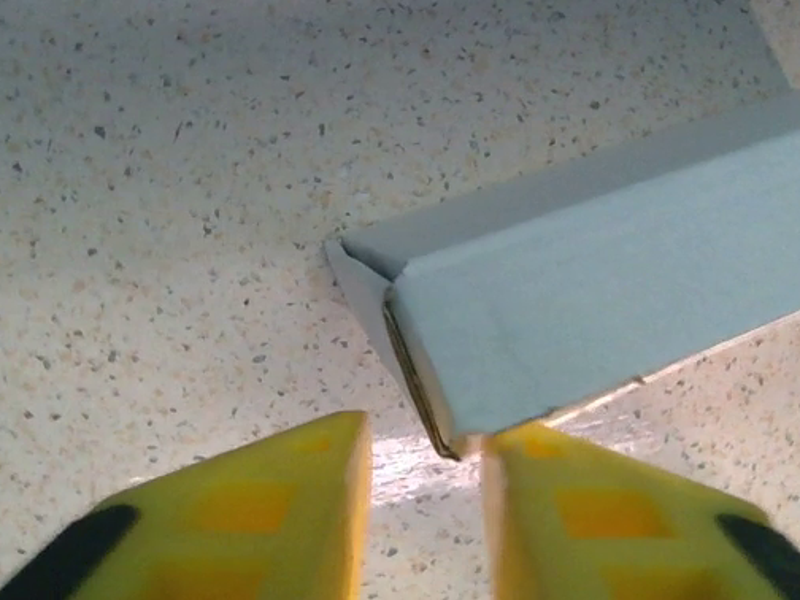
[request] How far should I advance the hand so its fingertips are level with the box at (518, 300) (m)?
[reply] That'd be 0.007m.
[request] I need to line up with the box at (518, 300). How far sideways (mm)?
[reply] Close to 13mm to the right.
